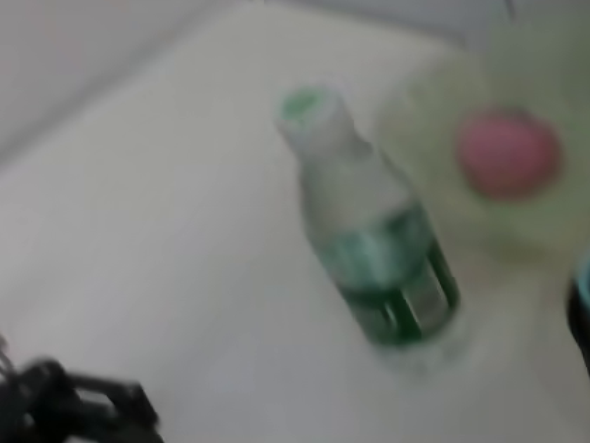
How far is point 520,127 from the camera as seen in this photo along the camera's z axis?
0.52 meters

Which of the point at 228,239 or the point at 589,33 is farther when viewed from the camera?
the point at 228,239

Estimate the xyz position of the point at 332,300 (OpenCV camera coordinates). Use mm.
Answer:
(24, 51, 549)

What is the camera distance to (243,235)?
0.64m

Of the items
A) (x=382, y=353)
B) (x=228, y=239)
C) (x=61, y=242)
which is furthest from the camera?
(x=61, y=242)

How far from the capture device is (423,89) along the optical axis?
0.60 metres

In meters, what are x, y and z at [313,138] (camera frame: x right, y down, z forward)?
(0.008, -0.037, 0.378)

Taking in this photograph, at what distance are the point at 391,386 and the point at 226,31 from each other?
542 mm

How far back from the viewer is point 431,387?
464 mm

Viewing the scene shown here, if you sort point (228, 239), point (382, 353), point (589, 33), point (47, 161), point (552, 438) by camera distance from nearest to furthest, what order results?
1. point (552, 438)
2. point (382, 353)
3. point (589, 33)
4. point (228, 239)
5. point (47, 161)

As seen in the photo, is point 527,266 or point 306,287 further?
point 306,287

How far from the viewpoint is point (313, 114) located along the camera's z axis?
380 millimetres

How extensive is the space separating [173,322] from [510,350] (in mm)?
245

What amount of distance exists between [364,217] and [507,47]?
0.844 ft

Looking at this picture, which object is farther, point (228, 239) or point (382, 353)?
point (228, 239)

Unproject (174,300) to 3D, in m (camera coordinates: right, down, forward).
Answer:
(-0.085, 0.056, 0.616)

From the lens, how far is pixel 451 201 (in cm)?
54.4

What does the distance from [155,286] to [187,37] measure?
392mm

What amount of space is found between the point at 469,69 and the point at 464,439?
0.28 m

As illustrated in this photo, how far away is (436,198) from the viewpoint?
0.55m

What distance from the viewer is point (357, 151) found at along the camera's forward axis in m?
0.40

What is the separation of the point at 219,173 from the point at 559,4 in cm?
30.0

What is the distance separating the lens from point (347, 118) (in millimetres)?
383
